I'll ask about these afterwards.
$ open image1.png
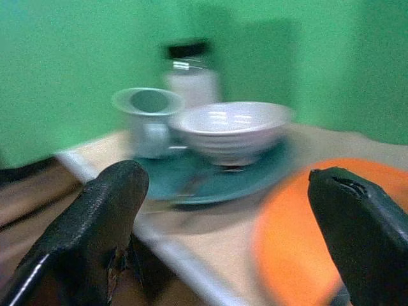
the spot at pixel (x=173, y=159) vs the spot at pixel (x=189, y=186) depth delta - 2.2 in
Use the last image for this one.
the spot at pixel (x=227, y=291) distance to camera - 8.4 in
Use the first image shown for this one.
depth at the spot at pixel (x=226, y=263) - 9.2 in
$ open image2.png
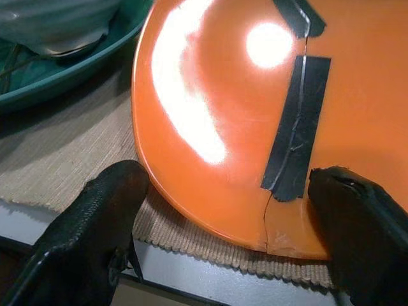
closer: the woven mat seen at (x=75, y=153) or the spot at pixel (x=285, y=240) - the spot at pixel (x=285, y=240)
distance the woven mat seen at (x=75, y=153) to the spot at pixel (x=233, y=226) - 3.6 in
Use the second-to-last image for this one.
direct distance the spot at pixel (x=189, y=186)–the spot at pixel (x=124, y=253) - 9.7 in
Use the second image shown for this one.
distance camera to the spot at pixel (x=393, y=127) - 4.3 in
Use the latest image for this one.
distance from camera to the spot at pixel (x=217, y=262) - 3.7 in
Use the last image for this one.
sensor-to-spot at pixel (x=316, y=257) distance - 3.6 in
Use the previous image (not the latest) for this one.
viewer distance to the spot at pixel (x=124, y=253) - 3.2 in
